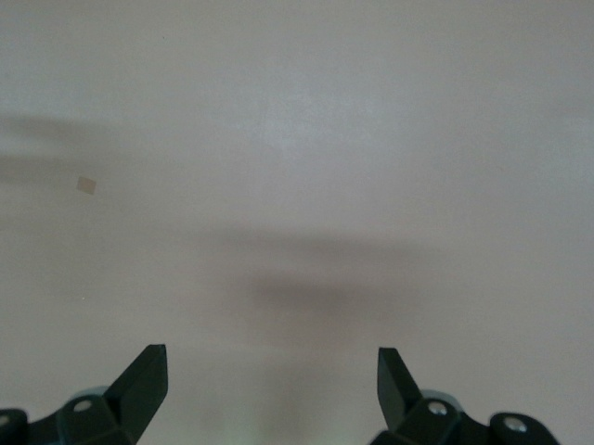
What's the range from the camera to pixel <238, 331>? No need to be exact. Somewhere near 61 centimetres.
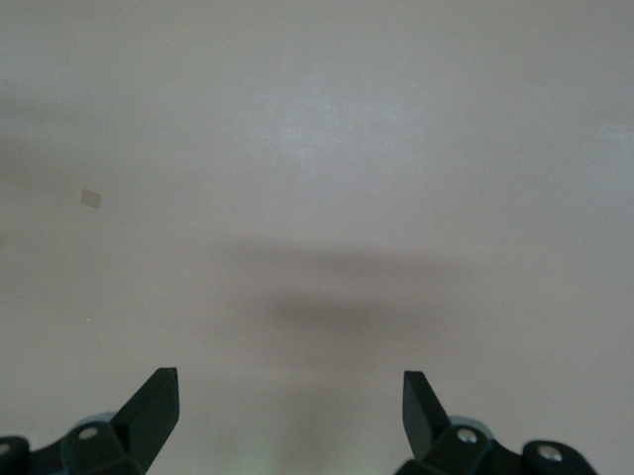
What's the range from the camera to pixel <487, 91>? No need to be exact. Somewhere near 54 centimetres.
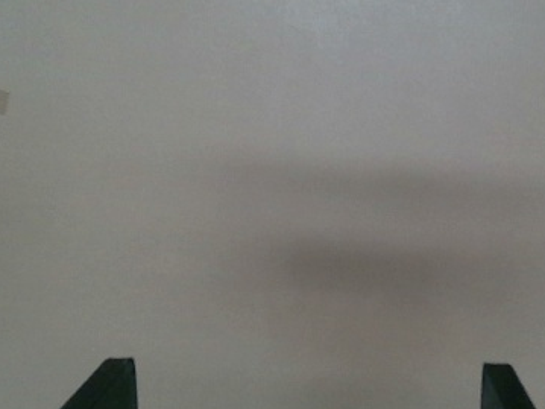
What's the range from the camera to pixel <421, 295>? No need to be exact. Somewhere near 58 centimetres.
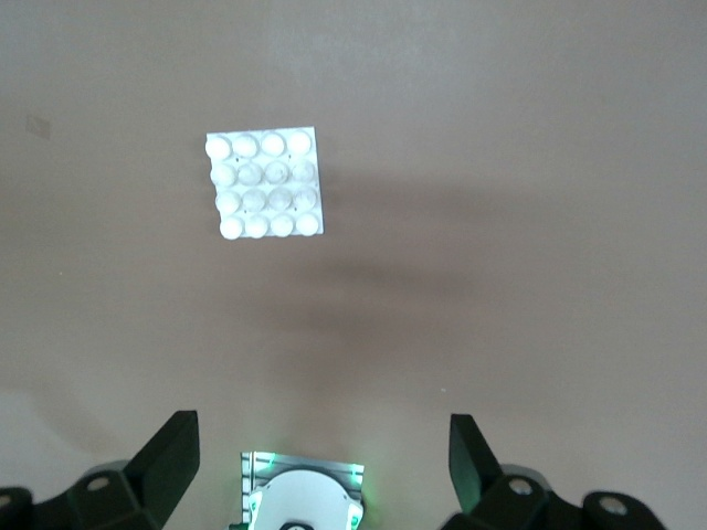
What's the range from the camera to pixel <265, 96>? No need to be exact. Somewhere near 49 centimetres.
